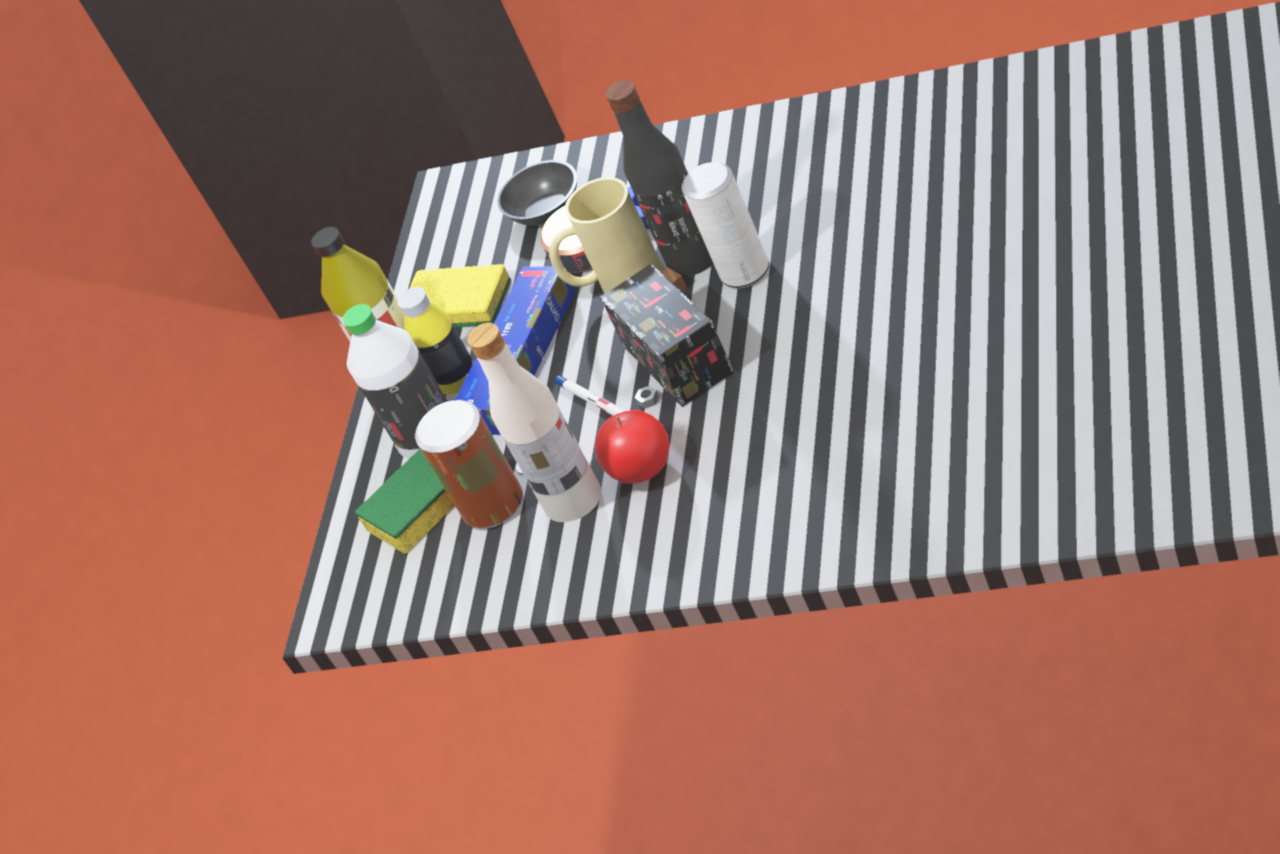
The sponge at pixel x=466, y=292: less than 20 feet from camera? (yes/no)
yes
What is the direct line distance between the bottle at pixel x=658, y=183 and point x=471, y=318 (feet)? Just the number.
0.9
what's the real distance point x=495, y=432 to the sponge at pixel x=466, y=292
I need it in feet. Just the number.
0.7
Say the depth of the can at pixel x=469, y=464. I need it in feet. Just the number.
7.1
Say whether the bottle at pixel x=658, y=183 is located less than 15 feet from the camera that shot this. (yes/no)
yes
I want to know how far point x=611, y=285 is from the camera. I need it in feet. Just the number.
7.8
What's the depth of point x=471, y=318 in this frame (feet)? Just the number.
8.0
